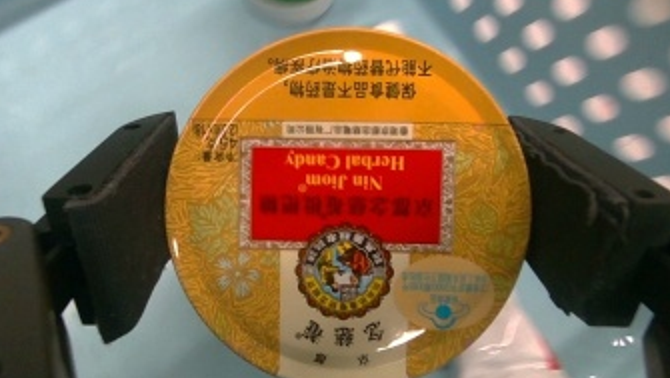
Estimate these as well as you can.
Q1. depth of the round yellow herbal candy tin at (x=347, y=207)
[cm]
A1. 7.7 centimeters

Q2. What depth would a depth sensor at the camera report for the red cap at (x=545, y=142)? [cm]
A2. can't see any red cap

